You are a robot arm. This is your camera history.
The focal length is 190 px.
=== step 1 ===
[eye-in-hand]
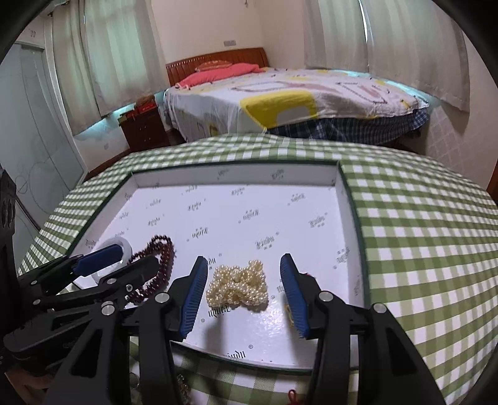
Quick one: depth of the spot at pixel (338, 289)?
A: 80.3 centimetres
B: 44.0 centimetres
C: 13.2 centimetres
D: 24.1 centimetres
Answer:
C
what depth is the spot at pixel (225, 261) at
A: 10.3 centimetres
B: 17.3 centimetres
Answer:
B
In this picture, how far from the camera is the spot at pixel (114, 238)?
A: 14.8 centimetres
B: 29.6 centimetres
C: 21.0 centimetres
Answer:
C
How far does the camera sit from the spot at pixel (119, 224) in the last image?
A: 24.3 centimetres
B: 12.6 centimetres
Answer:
A
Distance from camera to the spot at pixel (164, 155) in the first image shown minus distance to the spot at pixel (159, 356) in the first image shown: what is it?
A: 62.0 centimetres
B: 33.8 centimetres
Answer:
B
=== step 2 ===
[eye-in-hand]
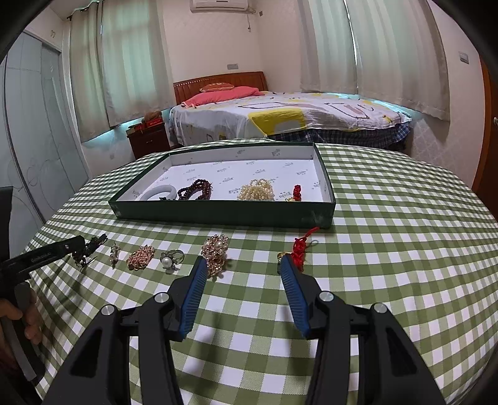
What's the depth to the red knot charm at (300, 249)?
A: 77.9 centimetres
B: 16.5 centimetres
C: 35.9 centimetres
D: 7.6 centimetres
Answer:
B
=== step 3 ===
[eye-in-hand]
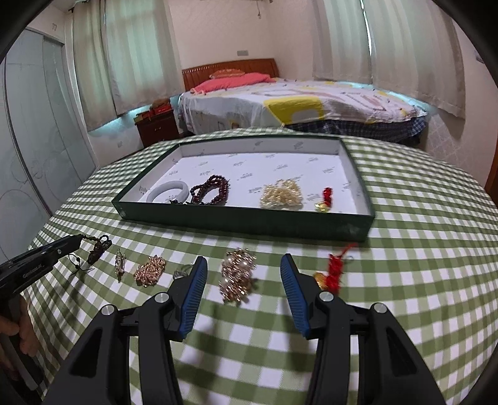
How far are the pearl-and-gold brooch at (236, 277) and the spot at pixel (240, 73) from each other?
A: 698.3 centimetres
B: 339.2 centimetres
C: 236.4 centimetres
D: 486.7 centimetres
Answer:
C
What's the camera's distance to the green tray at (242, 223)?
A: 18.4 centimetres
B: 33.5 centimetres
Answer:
A
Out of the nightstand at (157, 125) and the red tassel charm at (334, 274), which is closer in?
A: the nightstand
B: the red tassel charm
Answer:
B
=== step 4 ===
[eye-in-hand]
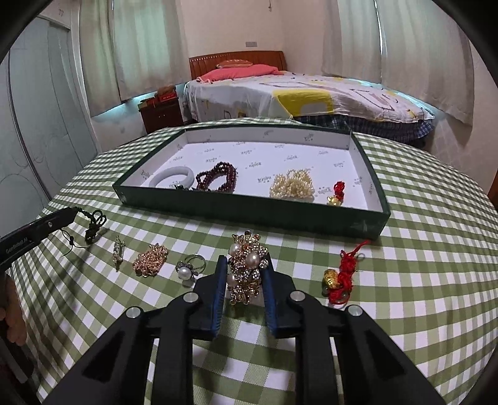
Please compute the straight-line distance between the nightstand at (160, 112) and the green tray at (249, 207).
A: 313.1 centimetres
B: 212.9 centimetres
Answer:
B
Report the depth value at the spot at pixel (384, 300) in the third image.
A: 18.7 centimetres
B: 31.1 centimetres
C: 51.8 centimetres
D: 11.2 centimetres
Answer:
D
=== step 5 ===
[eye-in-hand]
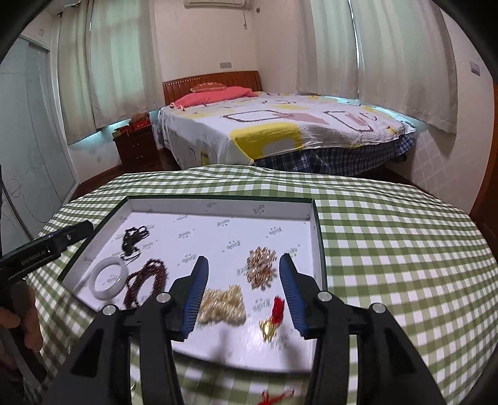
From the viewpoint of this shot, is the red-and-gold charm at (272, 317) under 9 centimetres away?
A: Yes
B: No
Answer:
B
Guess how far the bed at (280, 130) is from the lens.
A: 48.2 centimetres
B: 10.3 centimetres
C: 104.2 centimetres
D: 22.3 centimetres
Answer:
A
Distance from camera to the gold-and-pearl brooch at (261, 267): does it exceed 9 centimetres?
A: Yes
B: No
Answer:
A
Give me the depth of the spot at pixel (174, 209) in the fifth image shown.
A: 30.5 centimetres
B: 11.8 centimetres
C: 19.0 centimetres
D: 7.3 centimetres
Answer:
A
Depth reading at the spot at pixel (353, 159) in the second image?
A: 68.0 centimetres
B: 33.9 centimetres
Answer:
B
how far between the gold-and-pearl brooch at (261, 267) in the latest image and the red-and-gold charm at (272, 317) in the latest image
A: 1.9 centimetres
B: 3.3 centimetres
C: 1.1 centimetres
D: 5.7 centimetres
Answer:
D
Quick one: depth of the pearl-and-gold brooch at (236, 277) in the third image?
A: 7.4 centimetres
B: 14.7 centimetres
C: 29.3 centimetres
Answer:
B
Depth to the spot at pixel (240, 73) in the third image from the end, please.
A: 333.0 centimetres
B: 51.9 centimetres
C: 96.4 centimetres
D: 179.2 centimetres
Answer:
D
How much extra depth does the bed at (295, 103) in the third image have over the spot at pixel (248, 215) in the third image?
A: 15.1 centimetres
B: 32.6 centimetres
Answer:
B
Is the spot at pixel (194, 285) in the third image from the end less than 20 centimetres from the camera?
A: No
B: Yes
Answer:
B
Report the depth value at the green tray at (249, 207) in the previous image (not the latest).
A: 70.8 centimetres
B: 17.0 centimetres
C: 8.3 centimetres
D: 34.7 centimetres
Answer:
B
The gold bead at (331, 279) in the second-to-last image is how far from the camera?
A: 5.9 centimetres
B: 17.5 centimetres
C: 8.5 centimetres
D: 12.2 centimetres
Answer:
D
